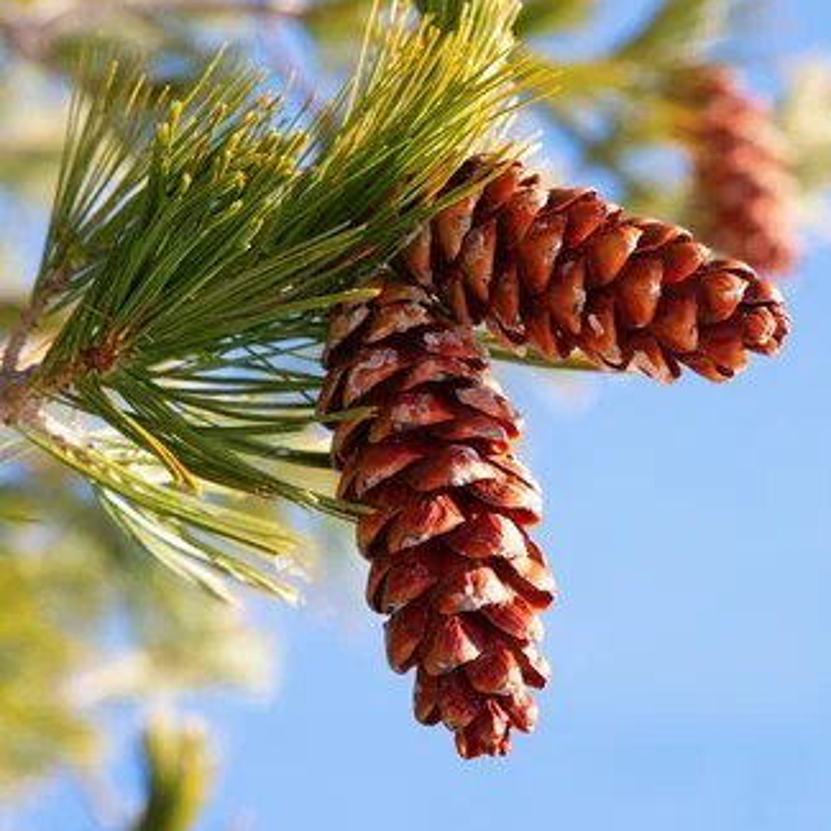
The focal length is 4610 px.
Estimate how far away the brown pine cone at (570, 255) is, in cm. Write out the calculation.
Edge pixels: (437, 211), (775, 352)
Physical size ≈ 8.4 cm
Size in pixels = √((775 - 437)² + (352 - 211)²) = 366 px
Distance from the camera = focal length × physical size / size in pixels = 4610 × 8.4 / 366 = 105.8 cm
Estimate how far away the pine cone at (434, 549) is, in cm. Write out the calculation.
Edge pixels: (383, 287), (504, 755)
Physical size ≈ 11.0 cm
Size in pixels = √((504 - 383)² + (755 - 287)²) = 483 px
Distance from the camera = focal length × physical size / size in pixels = 4610 × 11.0 / 483 = 105.0 cm
